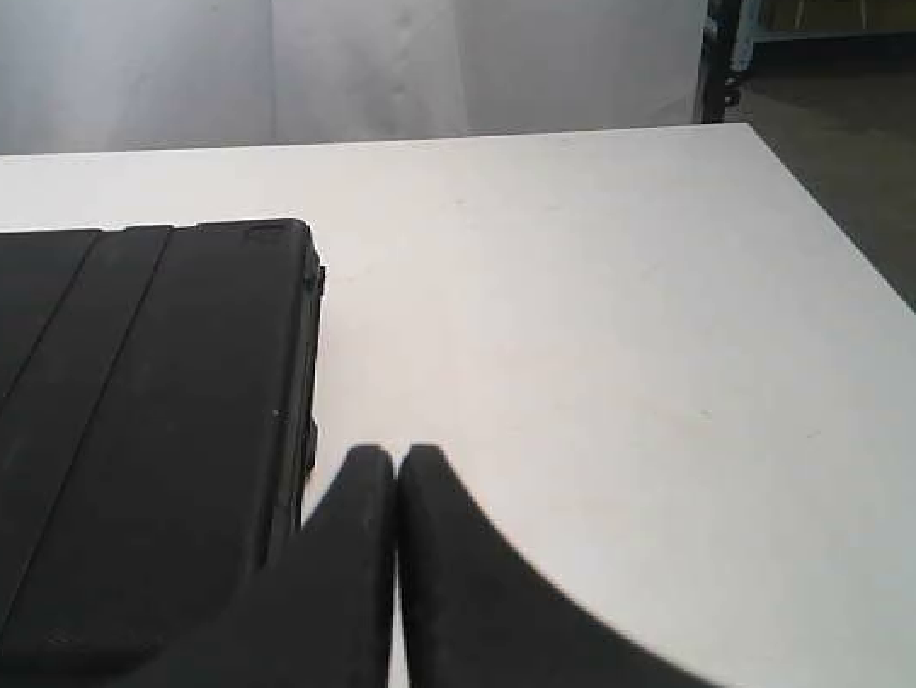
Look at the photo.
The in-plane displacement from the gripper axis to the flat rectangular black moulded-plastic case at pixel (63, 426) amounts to 0.12 m left and 0.08 m down.
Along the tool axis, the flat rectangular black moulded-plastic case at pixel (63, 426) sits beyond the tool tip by 0.19 m.
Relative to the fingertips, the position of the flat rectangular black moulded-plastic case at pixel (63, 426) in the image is higher.
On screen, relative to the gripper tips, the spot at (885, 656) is lower.
